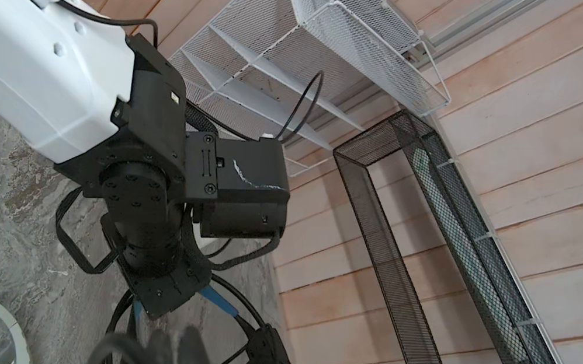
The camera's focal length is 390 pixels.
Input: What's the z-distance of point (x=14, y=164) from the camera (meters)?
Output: 0.477 meters
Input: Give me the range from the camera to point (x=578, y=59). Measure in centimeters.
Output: 69.8 centimeters
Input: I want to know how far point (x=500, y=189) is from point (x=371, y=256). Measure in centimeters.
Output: 23.0 centimeters
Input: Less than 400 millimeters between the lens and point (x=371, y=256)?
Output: no
